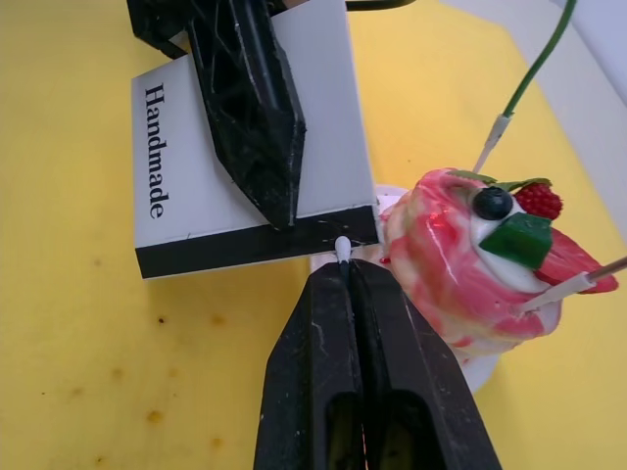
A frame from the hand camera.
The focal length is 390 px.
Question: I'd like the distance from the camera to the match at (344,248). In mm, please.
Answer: 99

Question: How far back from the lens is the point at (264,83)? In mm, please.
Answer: 103

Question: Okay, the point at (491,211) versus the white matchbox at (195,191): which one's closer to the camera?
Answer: white matchbox at (195,191)

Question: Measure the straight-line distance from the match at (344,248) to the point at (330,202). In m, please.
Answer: 0.014

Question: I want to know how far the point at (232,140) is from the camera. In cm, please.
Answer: 10.9

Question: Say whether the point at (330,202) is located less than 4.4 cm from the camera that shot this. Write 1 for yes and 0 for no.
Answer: 0

